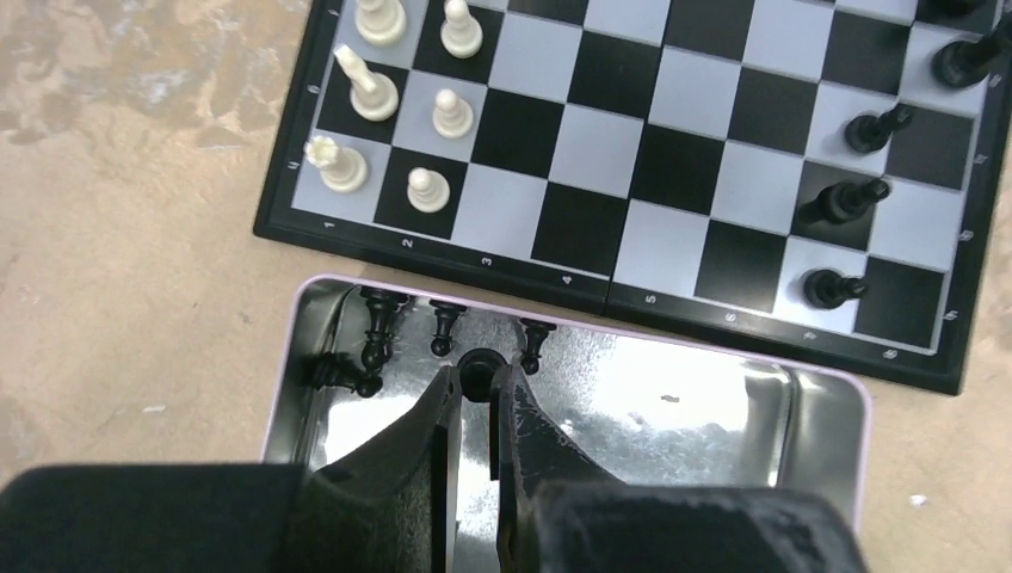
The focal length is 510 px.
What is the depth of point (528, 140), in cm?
20.1
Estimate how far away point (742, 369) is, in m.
0.208
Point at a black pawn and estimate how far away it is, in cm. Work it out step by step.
Pixel: (440, 339)
Edge pixels: (448, 302), (448, 353)
Size in pixels = 353 - 302 = 51 px
Actual size ~ 2.1 cm
Distance = focal length * actual size / size in pixels = 510 * 2.1 / 51 = 21.0 cm
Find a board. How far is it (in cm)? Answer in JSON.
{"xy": [645, 161], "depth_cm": 20.0}
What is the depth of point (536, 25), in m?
0.203
